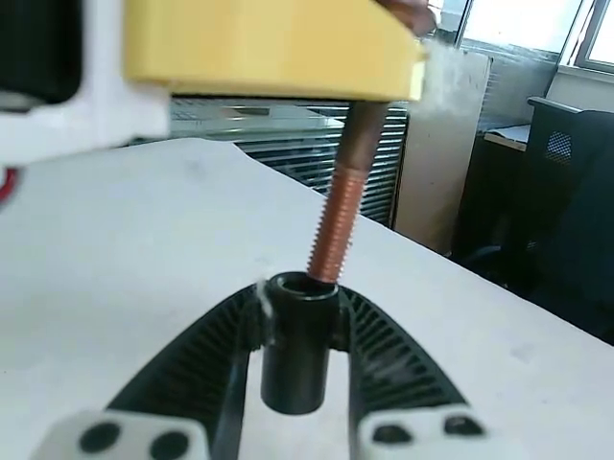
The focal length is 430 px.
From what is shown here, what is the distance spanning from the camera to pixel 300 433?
0.268 m

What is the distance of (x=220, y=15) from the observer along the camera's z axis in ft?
0.207

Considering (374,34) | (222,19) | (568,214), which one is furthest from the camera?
(568,214)

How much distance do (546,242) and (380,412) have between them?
62.8 centimetres

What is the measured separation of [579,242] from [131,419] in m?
0.629

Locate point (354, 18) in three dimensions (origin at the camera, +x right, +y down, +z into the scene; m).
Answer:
(0.007, -0.040, 0.082)

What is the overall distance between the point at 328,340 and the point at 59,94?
0.299ft

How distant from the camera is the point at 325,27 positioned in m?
0.077

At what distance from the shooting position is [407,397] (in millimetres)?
85

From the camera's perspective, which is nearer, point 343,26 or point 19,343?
point 343,26

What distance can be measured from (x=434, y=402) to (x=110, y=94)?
7.7 centimetres

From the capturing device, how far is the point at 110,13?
6.0 centimetres

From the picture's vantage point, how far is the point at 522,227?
714mm

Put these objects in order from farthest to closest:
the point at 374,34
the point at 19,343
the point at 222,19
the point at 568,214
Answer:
the point at 568,214 → the point at 19,343 → the point at 374,34 → the point at 222,19

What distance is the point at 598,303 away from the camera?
1.878 feet

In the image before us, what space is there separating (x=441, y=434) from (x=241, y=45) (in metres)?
0.071

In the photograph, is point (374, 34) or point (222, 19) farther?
point (374, 34)

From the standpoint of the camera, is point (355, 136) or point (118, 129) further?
point (355, 136)

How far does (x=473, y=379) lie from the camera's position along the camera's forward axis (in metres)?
0.341

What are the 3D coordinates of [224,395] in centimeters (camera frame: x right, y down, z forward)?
(-1.8, 3.3, 8.8)

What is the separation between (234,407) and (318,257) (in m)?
0.046

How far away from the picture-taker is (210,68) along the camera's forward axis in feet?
0.208

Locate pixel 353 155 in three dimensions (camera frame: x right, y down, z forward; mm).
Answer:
(10, -20, 115)
